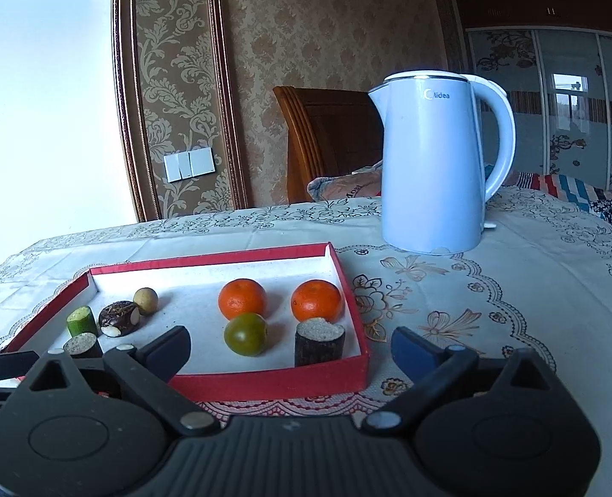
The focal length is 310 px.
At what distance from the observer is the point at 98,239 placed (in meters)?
0.600

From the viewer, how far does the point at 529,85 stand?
2389 mm

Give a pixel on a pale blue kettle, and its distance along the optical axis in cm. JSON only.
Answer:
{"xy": [432, 165], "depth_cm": 35.8}

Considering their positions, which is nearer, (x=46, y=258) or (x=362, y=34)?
(x=46, y=258)

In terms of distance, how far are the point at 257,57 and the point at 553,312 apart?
50.68 inches

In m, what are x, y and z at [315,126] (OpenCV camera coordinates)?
(0.043, -0.506, 1.249)

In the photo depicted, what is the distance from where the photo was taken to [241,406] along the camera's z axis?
188 millimetres

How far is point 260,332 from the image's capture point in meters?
0.226

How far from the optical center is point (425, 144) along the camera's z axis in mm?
354

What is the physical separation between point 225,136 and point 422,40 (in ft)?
6.206

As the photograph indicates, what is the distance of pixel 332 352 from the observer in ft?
0.659

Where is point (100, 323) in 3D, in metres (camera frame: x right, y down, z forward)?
(-0.199, 0.073, 0.256)

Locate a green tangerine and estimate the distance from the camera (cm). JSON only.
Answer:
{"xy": [246, 334], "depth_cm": 22.2}

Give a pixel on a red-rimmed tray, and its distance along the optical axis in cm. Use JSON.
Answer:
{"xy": [275, 385], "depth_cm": 18.3}

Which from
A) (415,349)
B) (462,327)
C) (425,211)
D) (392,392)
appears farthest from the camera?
(425,211)

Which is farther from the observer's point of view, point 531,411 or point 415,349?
point 415,349

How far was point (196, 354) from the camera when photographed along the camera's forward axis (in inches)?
9.43

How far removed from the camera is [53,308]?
0.269 m

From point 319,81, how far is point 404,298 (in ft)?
4.445

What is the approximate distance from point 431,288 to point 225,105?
995 millimetres
